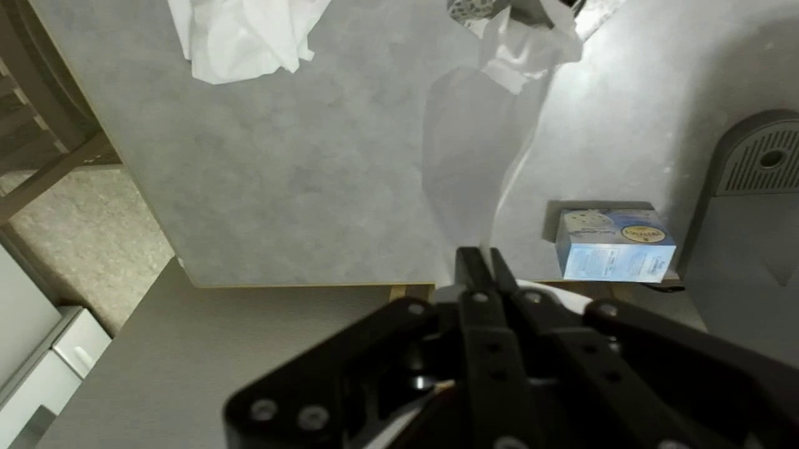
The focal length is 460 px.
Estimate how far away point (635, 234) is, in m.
0.612
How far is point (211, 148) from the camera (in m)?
0.687
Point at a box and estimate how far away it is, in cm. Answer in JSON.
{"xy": [614, 244], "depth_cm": 60.1}
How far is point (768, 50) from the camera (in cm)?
51.2
